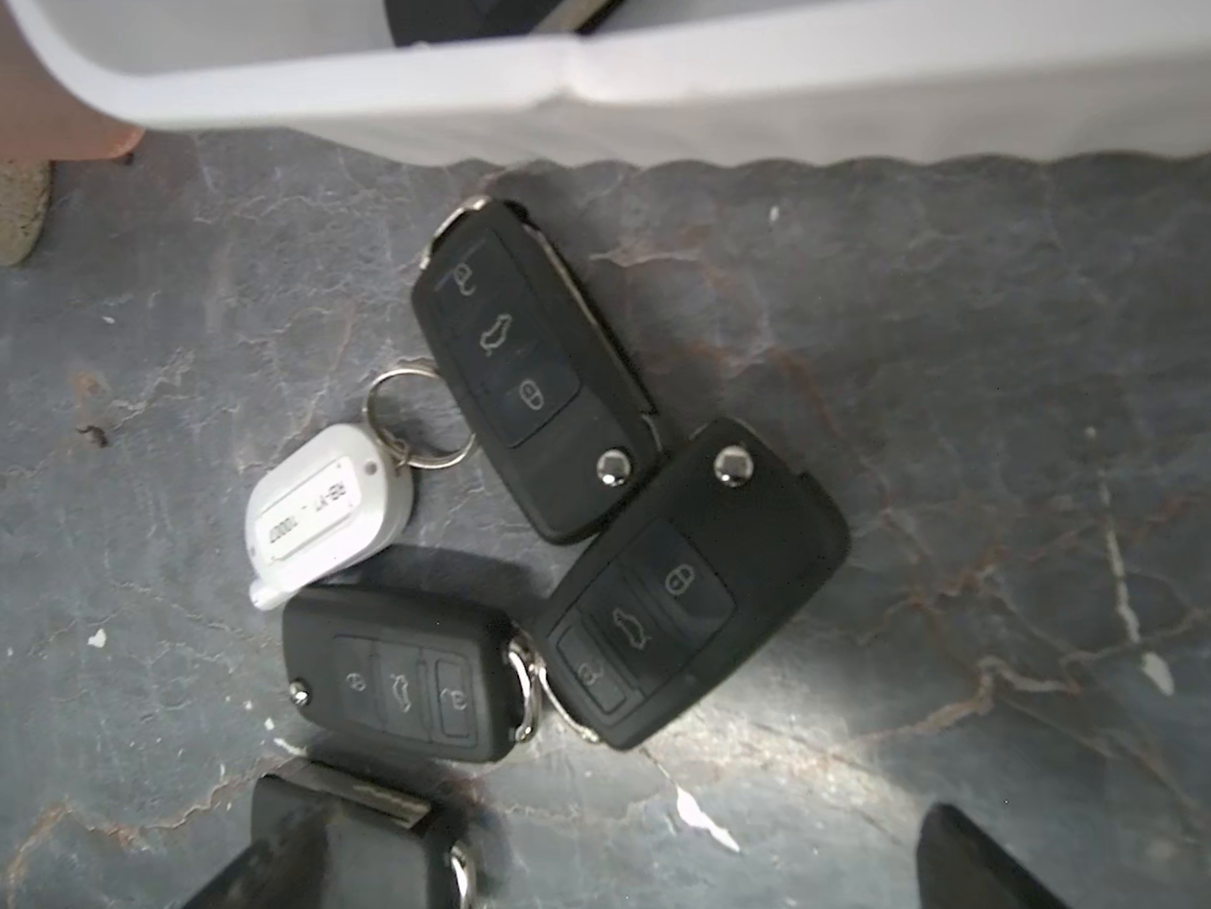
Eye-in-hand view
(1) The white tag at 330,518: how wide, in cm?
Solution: Around 3.0 cm.
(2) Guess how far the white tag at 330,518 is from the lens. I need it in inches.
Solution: Around 6.1 in.
